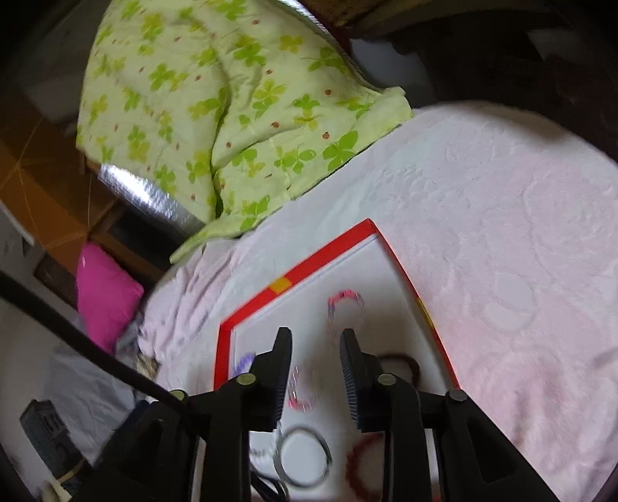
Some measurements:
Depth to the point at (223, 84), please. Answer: About 19.9 inches.
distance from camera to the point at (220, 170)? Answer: 26.0 inches from the camera.
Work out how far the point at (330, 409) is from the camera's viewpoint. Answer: The camera is 7.2 inches from the point at (330, 409).
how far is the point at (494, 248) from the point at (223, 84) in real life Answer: About 30.3 inches.
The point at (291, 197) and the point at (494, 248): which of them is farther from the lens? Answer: That would be the point at (291, 197).
